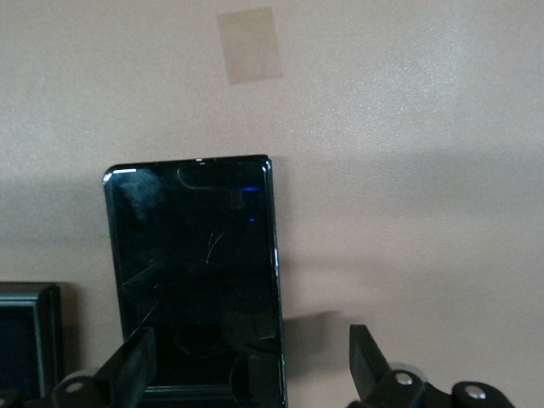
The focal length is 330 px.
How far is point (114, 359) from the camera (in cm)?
12.0
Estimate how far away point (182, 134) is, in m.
0.144
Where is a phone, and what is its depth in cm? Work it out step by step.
Pixel: (193, 227)
Edge pixels: (117, 291), (278, 280)
Span in pixels = √((278 − 117)² + (291 − 280)²) = 161 px
True span ≈ 6.9 cm
Distance = focal length × true span ÷ span in pixels = 330 × 6.9 ÷ 161 = 14.1 cm
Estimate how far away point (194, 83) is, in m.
0.141
